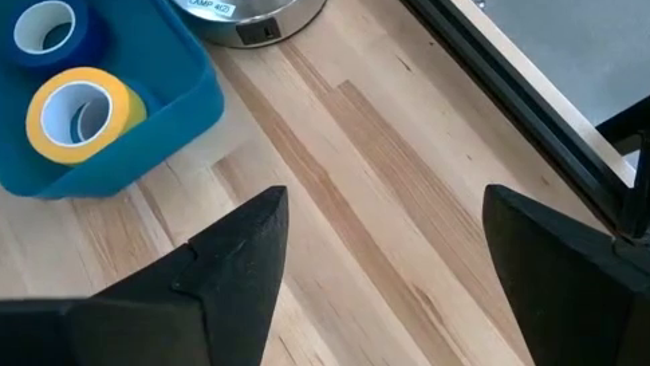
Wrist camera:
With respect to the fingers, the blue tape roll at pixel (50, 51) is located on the left.
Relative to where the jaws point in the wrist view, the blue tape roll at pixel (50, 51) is 2 millimetres up.
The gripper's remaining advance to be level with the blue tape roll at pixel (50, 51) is 200 millimetres.
